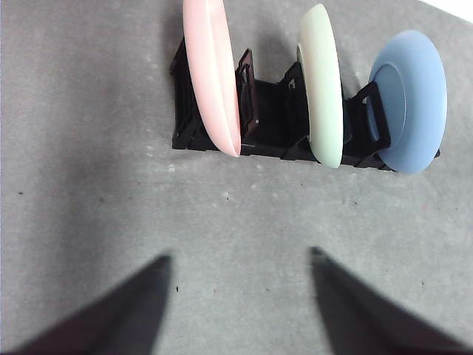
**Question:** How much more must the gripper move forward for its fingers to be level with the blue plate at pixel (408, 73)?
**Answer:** 12.6 inches

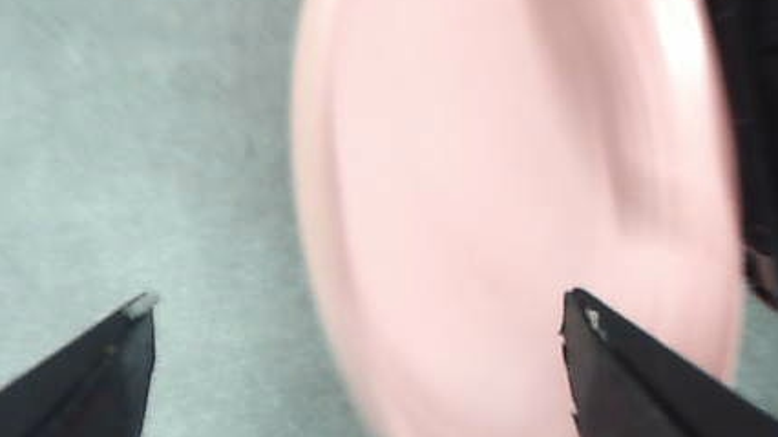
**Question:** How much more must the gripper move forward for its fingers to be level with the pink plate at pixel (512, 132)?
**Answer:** 5.2 inches

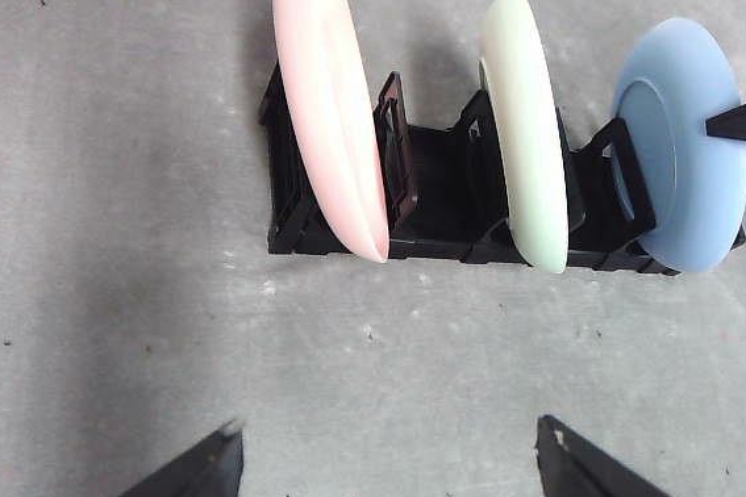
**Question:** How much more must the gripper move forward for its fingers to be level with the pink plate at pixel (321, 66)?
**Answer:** 7.6 inches

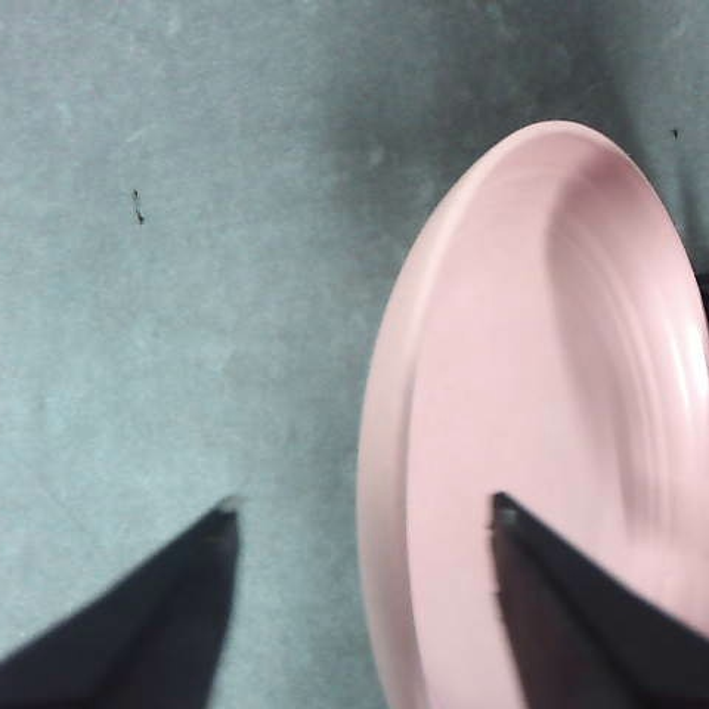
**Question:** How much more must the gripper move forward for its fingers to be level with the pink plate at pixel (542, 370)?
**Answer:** 3.9 inches

